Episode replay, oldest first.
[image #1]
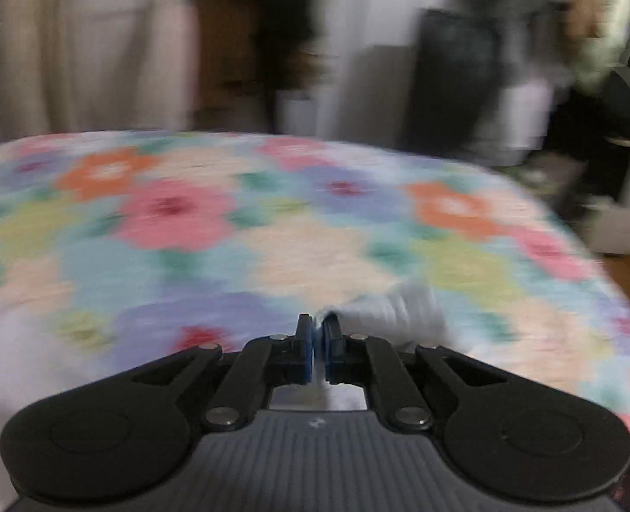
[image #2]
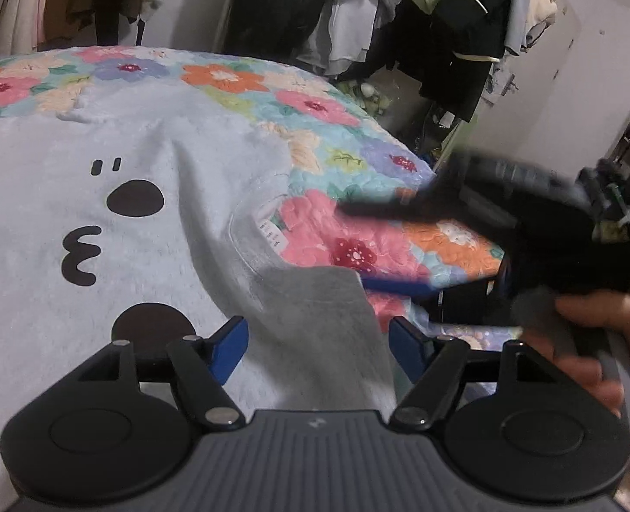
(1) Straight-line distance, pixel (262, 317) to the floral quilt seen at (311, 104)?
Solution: About 46.9cm apart.
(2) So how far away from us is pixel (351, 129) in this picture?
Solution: 51.3cm or so.
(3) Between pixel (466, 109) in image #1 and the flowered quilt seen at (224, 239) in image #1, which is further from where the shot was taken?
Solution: Farther: pixel (466, 109) in image #1
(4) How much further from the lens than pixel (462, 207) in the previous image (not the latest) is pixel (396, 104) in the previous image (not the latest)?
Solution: 42.3cm behind.
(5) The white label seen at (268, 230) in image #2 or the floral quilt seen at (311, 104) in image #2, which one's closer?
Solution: The white label is closer.
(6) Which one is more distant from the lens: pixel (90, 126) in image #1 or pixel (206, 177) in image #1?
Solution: The more distant is pixel (90, 126) in image #1.
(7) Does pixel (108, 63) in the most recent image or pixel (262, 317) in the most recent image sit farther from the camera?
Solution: It would be pixel (108, 63) in the most recent image.
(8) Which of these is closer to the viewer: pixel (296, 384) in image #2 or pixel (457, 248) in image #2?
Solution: Looks like pixel (296, 384) in image #2.
